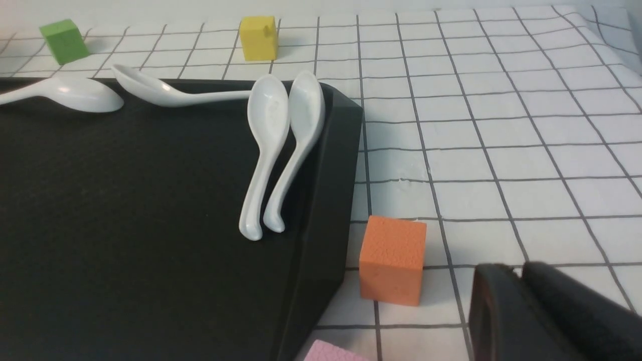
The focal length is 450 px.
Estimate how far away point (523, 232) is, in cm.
30.5
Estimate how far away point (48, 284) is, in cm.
29.0
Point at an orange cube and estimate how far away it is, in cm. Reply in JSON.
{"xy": [393, 247], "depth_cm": 25.3}
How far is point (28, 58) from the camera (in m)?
0.543
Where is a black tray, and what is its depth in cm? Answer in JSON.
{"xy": [139, 282], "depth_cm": 28.8}
